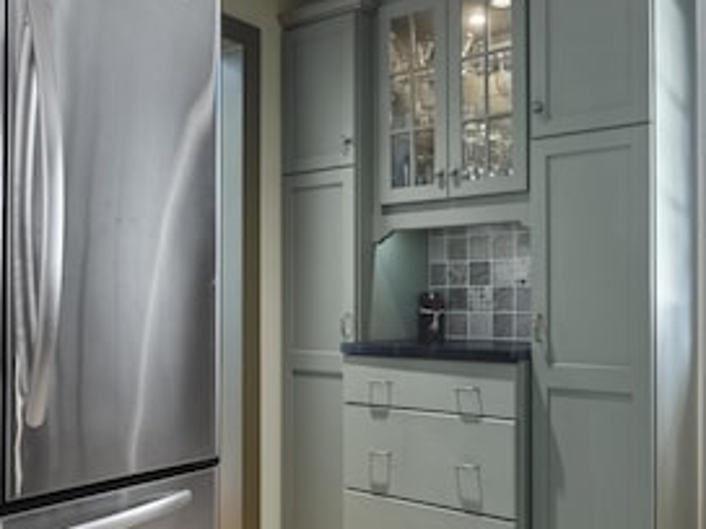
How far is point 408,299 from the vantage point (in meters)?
3.14

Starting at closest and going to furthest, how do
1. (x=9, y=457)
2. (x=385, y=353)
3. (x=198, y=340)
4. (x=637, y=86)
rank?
(x=9, y=457) < (x=198, y=340) < (x=637, y=86) < (x=385, y=353)

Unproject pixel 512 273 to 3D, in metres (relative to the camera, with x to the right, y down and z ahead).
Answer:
(0.66, 0.04, 2.92)

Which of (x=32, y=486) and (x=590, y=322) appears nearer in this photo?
(x=32, y=486)

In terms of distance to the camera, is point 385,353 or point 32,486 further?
point 385,353

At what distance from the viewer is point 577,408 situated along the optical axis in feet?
7.36

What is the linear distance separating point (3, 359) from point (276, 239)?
6.14ft

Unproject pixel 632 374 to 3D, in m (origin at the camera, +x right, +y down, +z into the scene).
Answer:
(0.85, 0.34, 2.11)

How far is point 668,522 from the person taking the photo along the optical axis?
2.14m

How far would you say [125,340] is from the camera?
1.51 metres

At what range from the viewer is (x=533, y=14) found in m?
2.40

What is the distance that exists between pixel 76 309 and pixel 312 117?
183 centimetres

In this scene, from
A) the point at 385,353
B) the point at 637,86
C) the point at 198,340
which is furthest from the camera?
the point at 385,353

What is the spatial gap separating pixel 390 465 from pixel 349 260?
0.82 m

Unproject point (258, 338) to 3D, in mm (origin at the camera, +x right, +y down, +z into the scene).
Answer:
(-380, 314, 3072)

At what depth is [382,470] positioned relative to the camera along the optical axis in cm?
265

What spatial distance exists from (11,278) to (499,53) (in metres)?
1.82

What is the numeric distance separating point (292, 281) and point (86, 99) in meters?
1.73

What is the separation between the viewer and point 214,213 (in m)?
1.69

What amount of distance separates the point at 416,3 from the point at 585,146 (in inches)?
37.4

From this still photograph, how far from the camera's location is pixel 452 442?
246cm

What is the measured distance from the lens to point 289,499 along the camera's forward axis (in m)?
3.11

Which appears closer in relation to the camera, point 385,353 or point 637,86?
point 637,86
